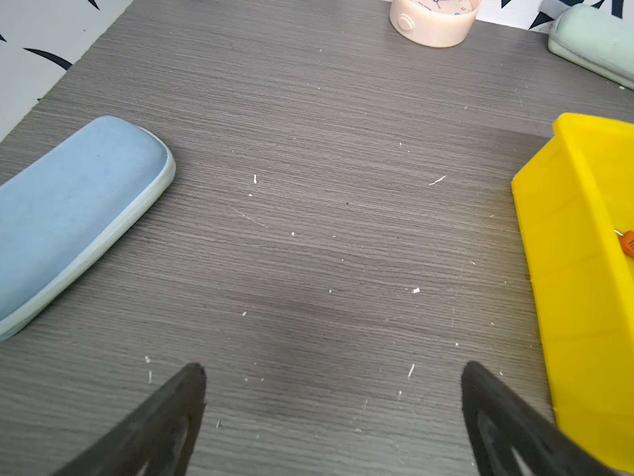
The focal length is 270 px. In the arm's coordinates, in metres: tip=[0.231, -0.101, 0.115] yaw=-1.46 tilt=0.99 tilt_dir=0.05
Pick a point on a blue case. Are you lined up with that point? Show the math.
Blue case: at (43, 231)
Spot straight below the gripper: (308, 389)
Offset right in the picture ~ -0.189 m
Offset up in the picture ~ 0.090 m
Picture right, in the arm's axes = (cos(yaw), sin(yaw)) = (cos(-1.46), sin(-1.46)) = (0.111, -0.994)
Picture up, in the arm's axes = (-sin(yaw), cos(yaw)) = (0.994, 0.111)
Move = offset right * picture right + offset up * picture up = -0.189 * (0.111, -0.994) + 0.090 * (0.994, 0.111) = (0.068, 0.198) m
Goal = tip + move = (0.231, -0.101) + (0.068, 0.198) = (0.299, 0.097) m
Length of the move = sqrt(0.068**2 + 0.198**2) = 0.209 m
Lined up (within 0.02 m)? 0.209 >= 0.02, so no
